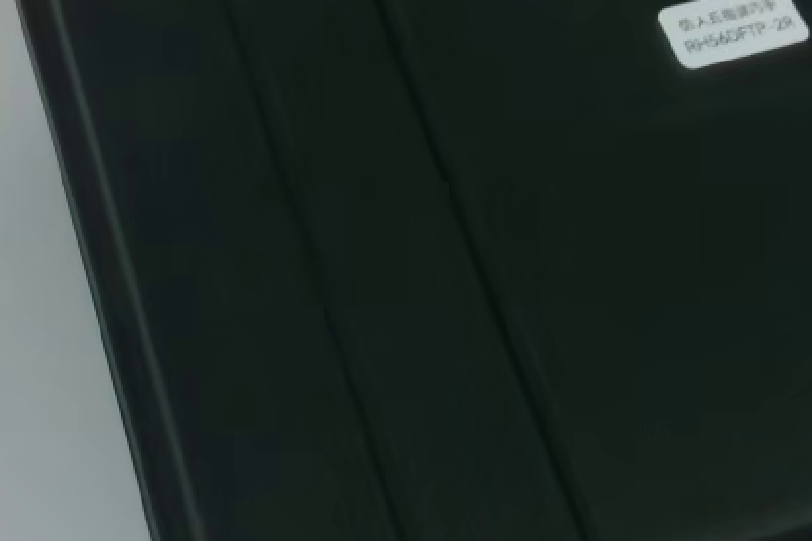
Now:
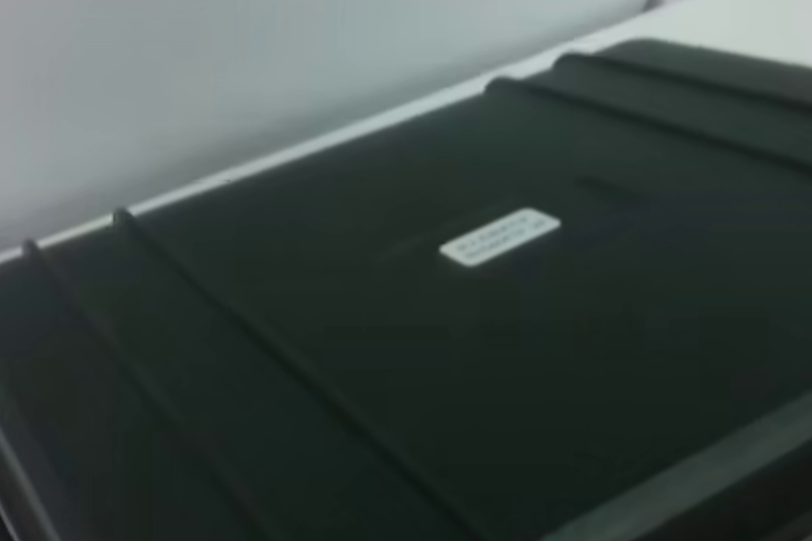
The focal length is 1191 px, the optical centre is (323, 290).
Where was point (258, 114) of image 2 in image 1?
out of view
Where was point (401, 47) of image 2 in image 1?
out of view
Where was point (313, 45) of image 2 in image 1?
out of view
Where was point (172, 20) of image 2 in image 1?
out of view
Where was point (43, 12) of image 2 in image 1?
out of view
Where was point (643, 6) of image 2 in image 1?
out of view
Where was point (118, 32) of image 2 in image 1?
out of view
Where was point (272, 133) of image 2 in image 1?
out of view
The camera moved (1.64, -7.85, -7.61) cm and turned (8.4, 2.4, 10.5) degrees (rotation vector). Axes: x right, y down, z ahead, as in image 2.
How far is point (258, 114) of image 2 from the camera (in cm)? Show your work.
Same point in image 1: out of view, so can't triangulate
Estimated depth ≈ 52.0 cm
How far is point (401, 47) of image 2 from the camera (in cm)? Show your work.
Same point in image 1: out of view, so can't triangulate
Estimated depth ≈ 53.7 cm
